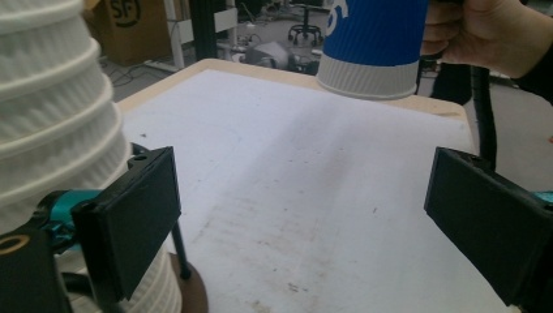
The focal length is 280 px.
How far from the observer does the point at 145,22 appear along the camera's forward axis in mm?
2300

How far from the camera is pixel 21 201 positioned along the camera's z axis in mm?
84

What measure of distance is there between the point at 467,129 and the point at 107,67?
8.879 feet

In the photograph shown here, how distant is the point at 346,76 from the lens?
197 millimetres

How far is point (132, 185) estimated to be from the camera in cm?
7.2

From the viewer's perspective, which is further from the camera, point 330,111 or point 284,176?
point 330,111

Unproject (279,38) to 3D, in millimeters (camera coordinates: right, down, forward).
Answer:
(34, -1307, 3131)

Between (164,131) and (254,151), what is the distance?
14.0cm

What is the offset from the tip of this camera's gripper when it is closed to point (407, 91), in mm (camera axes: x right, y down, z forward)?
(83, -53, 86)

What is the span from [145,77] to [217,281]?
2.332 meters

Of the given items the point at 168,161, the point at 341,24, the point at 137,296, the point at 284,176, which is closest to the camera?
the point at 168,161

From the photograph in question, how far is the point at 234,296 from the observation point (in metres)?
0.219

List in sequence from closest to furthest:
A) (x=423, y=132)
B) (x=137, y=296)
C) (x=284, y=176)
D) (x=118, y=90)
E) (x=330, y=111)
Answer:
(x=137, y=296), (x=284, y=176), (x=423, y=132), (x=330, y=111), (x=118, y=90)

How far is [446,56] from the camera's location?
28.4 cm

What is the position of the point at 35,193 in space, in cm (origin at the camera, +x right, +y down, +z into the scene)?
(-7.3, 1.1, 8.5)

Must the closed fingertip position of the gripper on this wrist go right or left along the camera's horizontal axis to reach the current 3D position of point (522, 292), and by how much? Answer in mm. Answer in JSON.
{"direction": "right", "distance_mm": 45}

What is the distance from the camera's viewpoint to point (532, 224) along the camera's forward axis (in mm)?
62

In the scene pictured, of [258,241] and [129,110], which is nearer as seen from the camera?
[258,241]

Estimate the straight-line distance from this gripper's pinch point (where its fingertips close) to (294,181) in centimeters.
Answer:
21.7

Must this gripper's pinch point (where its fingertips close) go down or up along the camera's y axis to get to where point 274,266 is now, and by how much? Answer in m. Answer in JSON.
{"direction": "down", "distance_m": 0.087}

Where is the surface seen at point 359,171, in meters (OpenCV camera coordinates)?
(0.102, 0.019, 0.348)

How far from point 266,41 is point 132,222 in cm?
319.5

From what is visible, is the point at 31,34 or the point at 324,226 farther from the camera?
the point at 324,226

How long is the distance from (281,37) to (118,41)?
1662 millimetres

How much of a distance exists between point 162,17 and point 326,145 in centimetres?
249.9

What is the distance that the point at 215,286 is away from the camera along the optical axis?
22.6 cm

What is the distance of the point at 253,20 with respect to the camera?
3801 millimetres
